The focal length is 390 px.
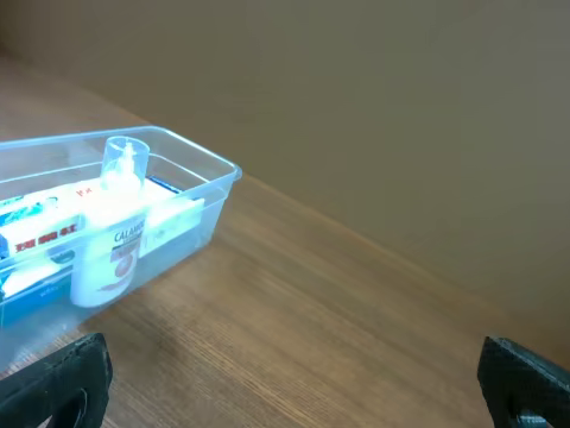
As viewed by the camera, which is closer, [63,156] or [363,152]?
[63,156]

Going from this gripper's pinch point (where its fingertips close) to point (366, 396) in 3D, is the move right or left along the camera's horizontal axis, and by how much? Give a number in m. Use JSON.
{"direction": "right", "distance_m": 0.068}

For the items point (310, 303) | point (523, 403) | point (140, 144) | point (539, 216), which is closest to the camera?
point (523, 403)

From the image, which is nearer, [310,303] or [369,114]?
[310,303]

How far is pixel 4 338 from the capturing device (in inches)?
10.02

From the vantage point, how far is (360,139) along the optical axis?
592mm

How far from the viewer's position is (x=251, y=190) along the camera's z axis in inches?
25.29

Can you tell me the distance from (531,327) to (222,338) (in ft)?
1.556

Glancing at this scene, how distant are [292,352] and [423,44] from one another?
43.0 centimetres

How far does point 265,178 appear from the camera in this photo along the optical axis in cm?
68.8

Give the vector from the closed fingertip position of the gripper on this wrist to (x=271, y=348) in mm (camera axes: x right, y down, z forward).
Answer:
(-17, 89, 260)

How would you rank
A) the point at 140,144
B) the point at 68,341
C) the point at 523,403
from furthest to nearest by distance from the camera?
the point at 140,144, the point at 68,341, the point at 523,403

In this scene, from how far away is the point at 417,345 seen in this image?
0.428 metres

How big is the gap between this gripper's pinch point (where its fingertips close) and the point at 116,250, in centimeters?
24.2

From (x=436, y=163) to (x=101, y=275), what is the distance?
45.6 cm

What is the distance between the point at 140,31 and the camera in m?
0.712

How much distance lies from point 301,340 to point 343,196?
1.013 ft

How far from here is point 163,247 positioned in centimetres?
36.9

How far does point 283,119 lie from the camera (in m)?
0.638

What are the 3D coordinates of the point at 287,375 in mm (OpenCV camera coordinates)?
(3, 139, 334)

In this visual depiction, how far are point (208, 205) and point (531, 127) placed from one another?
16.64 inches

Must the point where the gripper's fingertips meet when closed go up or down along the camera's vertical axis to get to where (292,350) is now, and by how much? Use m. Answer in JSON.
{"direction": "down", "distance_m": 0.093}

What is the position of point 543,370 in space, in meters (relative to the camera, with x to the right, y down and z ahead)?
(0.050, 0.030, 0.071)

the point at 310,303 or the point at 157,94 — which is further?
the point at 157,94

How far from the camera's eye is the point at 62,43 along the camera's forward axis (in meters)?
0.807

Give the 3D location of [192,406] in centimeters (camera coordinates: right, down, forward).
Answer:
(-6.6, 13.9, 28.2)

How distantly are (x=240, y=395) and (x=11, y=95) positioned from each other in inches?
25.36
